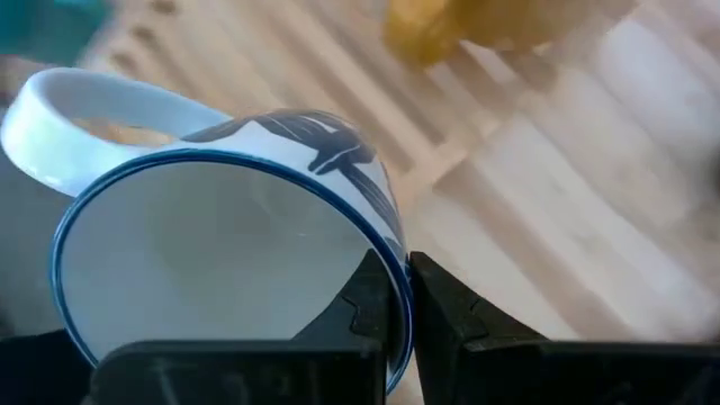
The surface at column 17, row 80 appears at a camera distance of 49.9 centimetres.
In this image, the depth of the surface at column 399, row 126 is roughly 24.5 centimetres.
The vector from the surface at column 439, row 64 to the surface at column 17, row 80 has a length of 59.5 centimetres.
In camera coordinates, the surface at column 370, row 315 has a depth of 6.7 centimetres.
